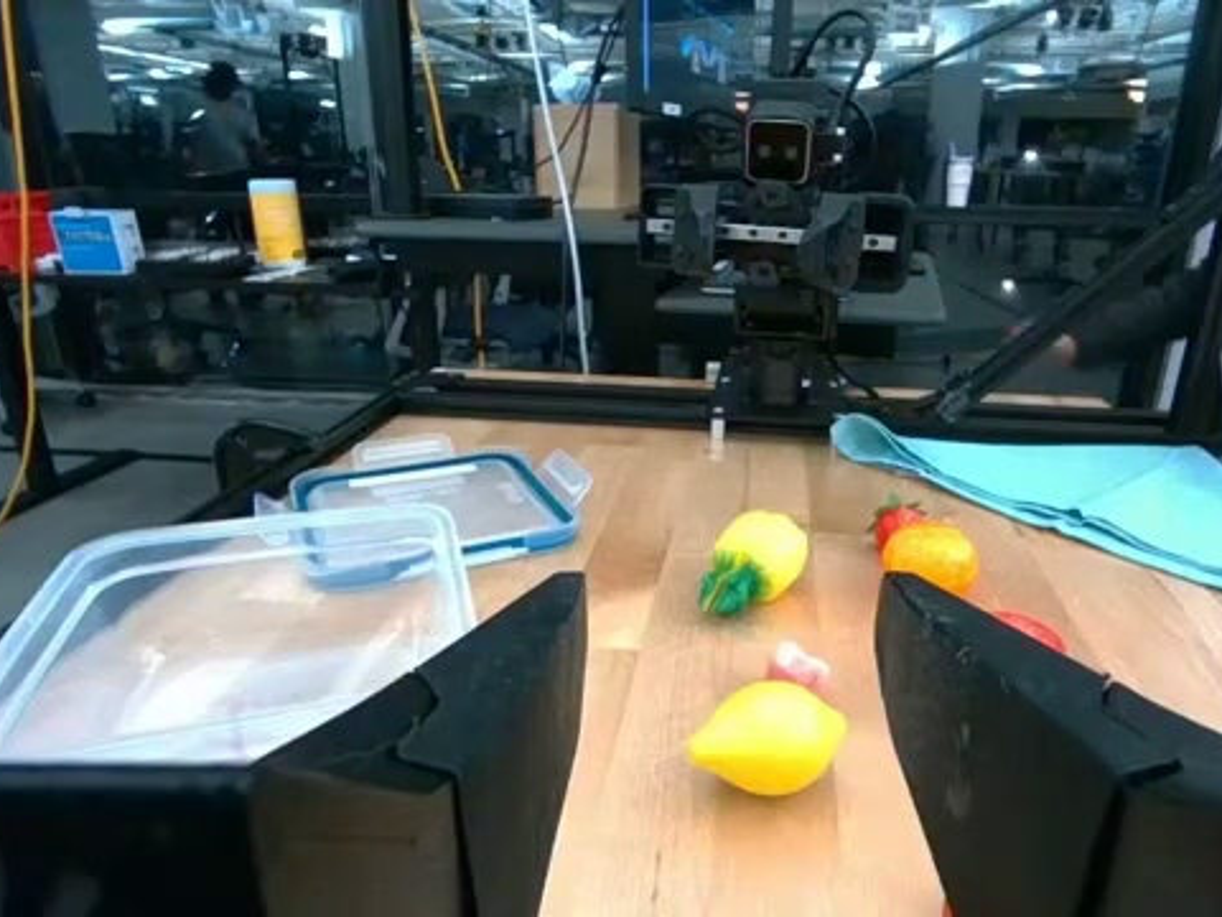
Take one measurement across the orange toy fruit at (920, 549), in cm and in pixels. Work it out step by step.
Physical span: about 4.9 cm
Endpoints: (890, 539), (975, 567)
Apparent span = sqrt((975 - 890)^2 + (567 - 539)^2) = 89 px
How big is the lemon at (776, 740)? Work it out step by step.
Physical span: about 4.7 cm
Endpoints: (715, 708), (825, 766)
Apparent span = sqrt((825 - 715)^2 + (766 - 708)^2) = 124 px
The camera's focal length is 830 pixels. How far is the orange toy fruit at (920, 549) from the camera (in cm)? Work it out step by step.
Distance from the camera = focal length * physical span / apparent span = 830 * 4.9 / 89 = 45.7 cm
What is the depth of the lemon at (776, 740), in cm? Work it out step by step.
Distance from the camera = focal length * physical span / apparent span = 830 * 4.7 / 124 = 31.5 cm
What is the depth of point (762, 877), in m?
0.292
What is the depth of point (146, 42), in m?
3.322
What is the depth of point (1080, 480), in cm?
63.0
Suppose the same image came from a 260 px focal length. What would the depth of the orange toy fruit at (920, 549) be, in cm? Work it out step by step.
Distance from the camera = focal length * physical span / apparent span = 260 * 4.9 / 89 = 14.3 cm
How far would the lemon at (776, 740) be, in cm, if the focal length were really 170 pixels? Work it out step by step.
Distance from the camera = focal length * physical span / apparent span = 170 * 4.7 / 124 = 6.4 cm
